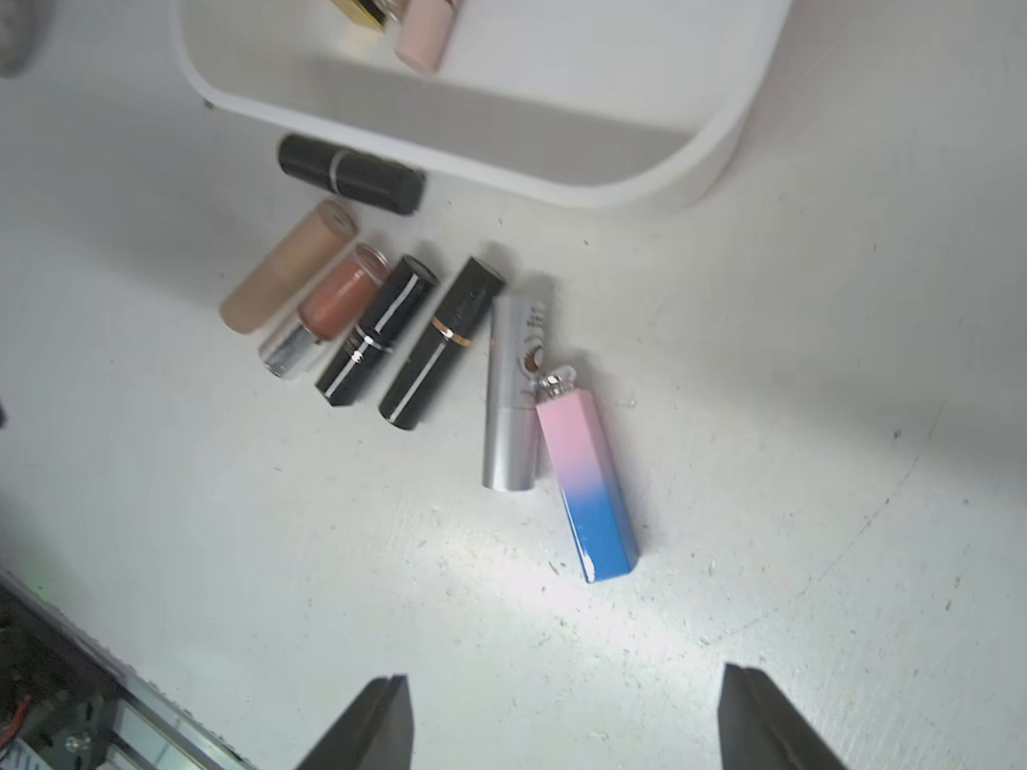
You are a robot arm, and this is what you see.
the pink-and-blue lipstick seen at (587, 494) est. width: 0.024 meters.
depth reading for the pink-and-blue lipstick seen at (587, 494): 0.209 meters.
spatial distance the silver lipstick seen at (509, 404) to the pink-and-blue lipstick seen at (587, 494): 0.046 meters.
